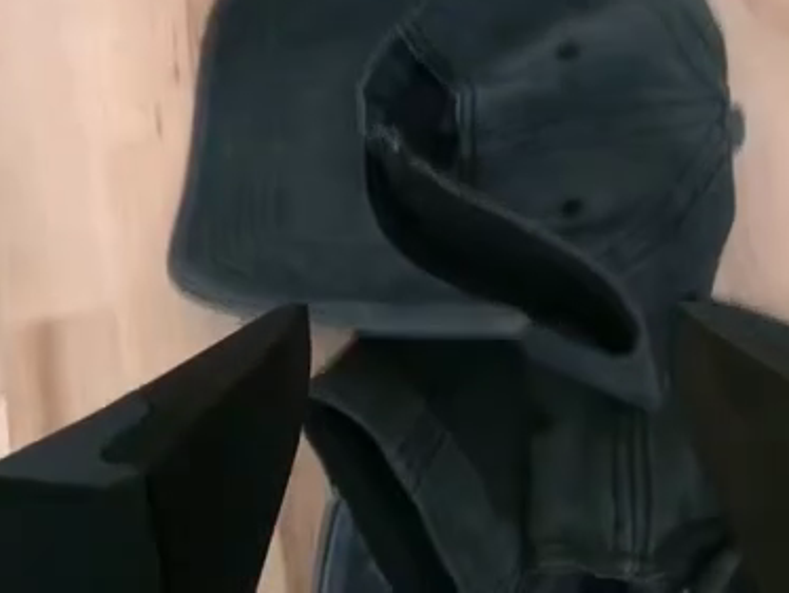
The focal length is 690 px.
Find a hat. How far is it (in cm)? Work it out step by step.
Pixel: (465, 53)
Opposite edges: (200, 64), (730, 110)
Size in the image = sqrt((730 - 200)**2 + (110 - 64)**2) = 532 px
True size ~ 20.5 cm
Distance from the camera = focal length * true size / size in the image = 690 * 20.5 / 532 = 26.6 cm
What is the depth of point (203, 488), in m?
0.07
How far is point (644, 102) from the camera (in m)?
0.25
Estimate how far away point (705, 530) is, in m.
0.22
